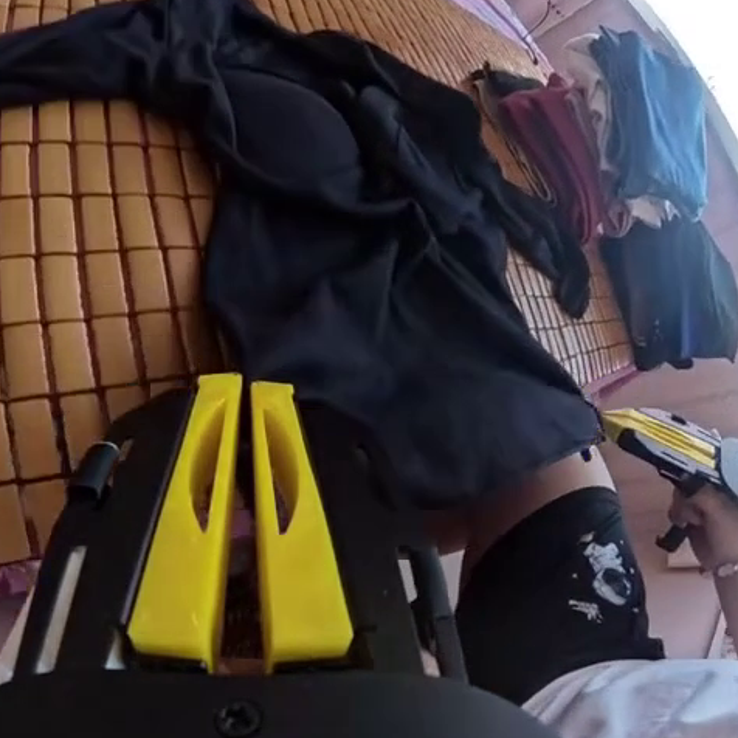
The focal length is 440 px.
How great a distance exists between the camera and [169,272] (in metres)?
0.33

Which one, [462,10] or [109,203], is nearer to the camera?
[109,203]

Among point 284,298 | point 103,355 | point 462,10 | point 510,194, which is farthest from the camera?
point 462,10

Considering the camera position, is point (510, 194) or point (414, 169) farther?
point (510, 194)

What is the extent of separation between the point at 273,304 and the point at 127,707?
0.35 metres

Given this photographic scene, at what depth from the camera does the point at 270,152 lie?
0.39m

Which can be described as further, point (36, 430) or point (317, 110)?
point (317, 110)

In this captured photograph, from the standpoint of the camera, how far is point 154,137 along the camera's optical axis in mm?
342

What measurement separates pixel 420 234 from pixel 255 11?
39.0cm

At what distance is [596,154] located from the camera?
2.723ft

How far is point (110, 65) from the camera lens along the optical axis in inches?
11.69

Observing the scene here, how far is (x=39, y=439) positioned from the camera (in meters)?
0.23

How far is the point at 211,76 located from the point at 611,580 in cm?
76.0

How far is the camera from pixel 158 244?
32.7cm

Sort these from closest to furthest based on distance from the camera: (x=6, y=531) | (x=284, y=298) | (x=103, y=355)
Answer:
(x=6, y=531) < (x=103, y=355) < (x=284, y=298)

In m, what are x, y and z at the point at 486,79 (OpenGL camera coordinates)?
(0.295, 0.632, -0.859)

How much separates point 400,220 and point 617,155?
682 millimetres

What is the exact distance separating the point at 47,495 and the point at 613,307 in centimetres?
118.4

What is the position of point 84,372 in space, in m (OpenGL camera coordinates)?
(-0.200, -0.002, -0.265)

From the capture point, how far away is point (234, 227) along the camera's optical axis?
0.37 meters

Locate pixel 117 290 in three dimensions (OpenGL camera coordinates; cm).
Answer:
(-19.1, 6.3, -29.4)

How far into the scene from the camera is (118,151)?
317 mm

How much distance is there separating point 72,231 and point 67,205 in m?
0.03
